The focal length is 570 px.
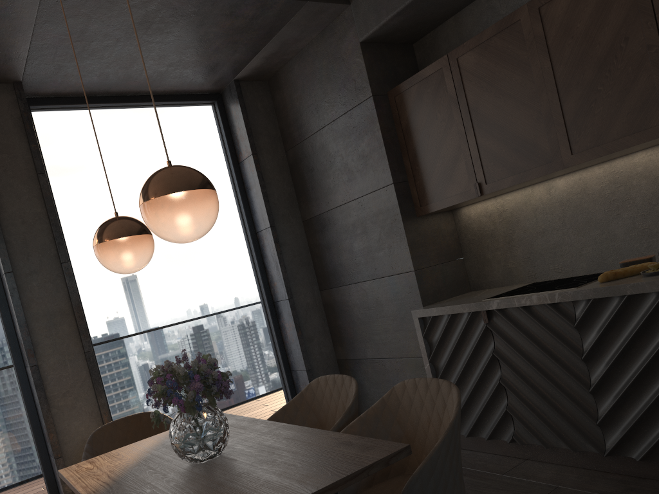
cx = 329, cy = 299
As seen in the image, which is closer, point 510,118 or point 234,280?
point 510,118

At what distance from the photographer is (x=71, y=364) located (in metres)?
3.70

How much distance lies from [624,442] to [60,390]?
10.8 ft

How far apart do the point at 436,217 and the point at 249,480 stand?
107 inches

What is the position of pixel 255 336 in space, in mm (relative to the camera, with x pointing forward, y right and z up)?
(4735, -614, -309)

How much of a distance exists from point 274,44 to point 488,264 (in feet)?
7.14

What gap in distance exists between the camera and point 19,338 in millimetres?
3633

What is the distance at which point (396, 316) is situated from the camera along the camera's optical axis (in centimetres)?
406

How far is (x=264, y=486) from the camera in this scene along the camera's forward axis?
63.8 inches

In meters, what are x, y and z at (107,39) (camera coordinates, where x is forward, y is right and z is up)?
(3.42, -1.34, 1.56)

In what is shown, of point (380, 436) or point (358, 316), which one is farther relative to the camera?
point (358, 316)

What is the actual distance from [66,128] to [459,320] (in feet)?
10.0

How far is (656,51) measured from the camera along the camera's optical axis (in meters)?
2.47

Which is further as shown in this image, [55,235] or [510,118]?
[55,235]

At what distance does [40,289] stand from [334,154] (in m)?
2.23

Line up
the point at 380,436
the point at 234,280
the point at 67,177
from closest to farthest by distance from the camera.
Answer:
the point at 380,436 → the point at 67,177 → the point at 234,280

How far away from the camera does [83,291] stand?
4.04 metres

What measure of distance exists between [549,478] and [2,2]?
368 cm

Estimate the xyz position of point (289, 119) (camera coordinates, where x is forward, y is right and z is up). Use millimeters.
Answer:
(4609, -326, 1453)

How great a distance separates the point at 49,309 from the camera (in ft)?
12.0

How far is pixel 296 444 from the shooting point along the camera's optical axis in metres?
1.97

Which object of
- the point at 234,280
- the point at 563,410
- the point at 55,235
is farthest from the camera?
the point at 234,280

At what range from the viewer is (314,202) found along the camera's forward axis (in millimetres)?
4580
